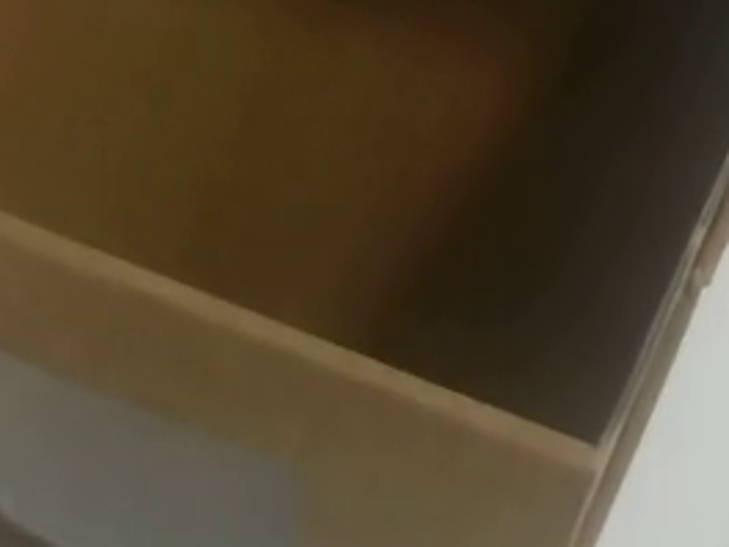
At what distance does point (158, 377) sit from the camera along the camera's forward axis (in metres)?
0.28

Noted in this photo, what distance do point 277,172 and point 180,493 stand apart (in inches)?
8.15

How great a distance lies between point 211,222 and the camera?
1.584 feet

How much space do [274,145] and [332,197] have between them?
0.03m

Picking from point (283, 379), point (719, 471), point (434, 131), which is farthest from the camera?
point (719, 471)

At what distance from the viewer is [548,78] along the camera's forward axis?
529 millimetres

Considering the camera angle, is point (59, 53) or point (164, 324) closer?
point (164, 324)

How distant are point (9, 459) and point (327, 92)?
0.746 ft

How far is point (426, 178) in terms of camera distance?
49.8 centimetres

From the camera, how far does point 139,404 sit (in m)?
0.29

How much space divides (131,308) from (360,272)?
206 mm

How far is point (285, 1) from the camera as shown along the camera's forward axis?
54.3cm

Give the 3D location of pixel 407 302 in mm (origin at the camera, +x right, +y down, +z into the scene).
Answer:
(12, 8, 466)

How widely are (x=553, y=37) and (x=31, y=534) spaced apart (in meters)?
0.27

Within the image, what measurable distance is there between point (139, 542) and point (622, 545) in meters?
0.31

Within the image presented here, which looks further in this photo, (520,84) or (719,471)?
(719,471)

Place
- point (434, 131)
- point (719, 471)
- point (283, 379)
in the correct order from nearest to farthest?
1. point (283, 379)
2. point (434, 131)
3. point (719, 471)

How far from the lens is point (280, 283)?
1.540 feet

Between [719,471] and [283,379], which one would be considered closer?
[283,379]

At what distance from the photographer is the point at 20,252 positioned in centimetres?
27.3

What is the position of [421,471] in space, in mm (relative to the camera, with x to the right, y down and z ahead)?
(9, 32, 269)

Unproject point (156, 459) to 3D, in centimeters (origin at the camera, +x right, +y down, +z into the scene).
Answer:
(-3.7, 3.4, 29.8)

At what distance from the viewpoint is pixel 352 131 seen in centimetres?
50.9
